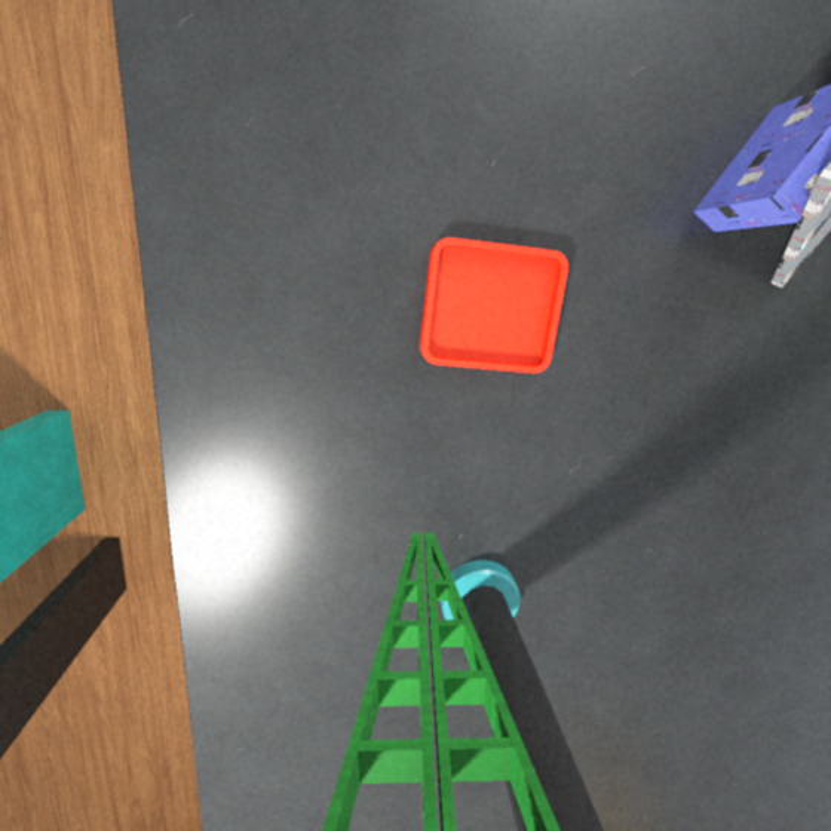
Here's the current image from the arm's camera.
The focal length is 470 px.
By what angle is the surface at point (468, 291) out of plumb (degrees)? 90
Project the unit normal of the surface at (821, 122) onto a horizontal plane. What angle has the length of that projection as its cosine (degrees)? 1
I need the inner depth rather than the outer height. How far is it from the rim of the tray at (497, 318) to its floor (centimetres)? 1.2
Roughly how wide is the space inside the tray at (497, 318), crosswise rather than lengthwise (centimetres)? 10.3
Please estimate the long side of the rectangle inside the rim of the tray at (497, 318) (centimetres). 11.7
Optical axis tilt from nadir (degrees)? 18
